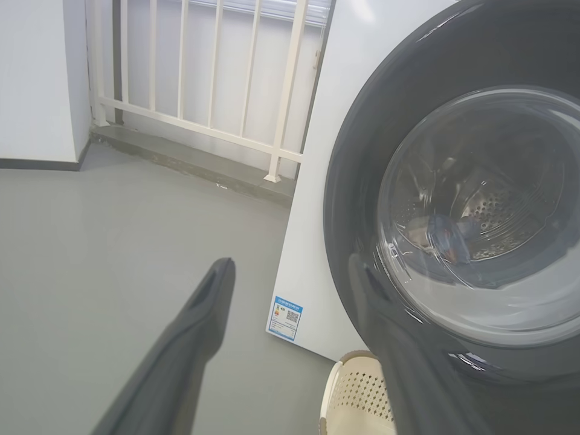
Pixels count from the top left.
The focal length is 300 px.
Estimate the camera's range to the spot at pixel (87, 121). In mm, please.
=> roughly 1412 millimeters
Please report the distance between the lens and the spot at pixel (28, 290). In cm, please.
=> roughly 69.1 centimeters
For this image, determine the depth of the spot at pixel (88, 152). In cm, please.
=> roughly 150.2 centimeters
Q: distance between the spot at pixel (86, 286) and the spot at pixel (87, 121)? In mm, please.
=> roughly 1045 millimeters
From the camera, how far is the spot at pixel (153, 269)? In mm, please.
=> roughly 832 millimeters
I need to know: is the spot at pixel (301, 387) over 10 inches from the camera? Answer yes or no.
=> yes
